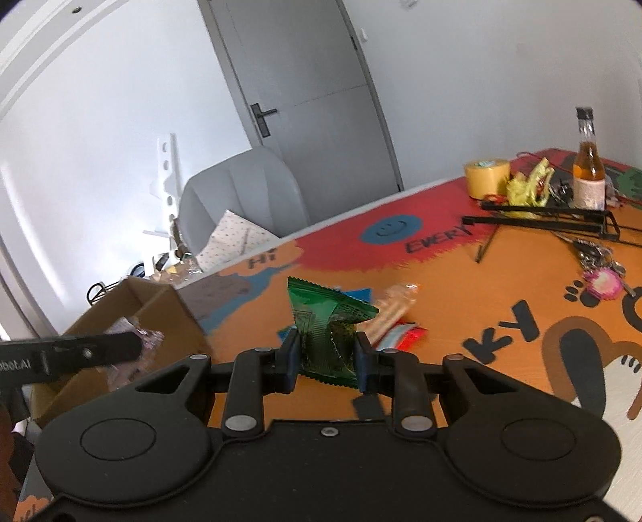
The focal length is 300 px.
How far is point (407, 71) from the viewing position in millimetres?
1220

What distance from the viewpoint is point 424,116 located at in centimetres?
130.5

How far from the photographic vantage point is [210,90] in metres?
1.559

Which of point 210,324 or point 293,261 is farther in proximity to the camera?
point 293,261

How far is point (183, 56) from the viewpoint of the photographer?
1.405 meters

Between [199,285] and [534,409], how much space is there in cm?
54.1

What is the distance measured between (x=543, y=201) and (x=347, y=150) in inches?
67.99

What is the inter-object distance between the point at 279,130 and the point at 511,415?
1.962 m

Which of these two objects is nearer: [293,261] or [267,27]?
[293,261]

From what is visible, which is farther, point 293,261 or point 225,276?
point 225,276

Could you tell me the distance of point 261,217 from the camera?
1101 mm

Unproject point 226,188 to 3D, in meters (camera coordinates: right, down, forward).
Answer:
(-0.398, -0.291, 1.079)

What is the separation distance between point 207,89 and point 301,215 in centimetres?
127.6

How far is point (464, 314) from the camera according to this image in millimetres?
253

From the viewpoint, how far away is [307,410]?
221mm

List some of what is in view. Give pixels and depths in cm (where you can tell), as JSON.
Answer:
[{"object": "grey chair", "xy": [245, 197], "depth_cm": 108.9}, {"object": "black wire stand", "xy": [550, 219]}, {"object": "red-and-white bar", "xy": [401, 337], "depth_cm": 23.3}, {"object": "yellow tape roll", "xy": [486, 179], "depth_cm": 40.8}, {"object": "glass bottle", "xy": [588, 169]}, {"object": "pink charm", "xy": [602, 279]}]

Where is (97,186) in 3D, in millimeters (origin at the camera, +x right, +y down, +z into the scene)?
(-1671, -562, 1614)

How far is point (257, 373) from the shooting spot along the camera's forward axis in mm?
80
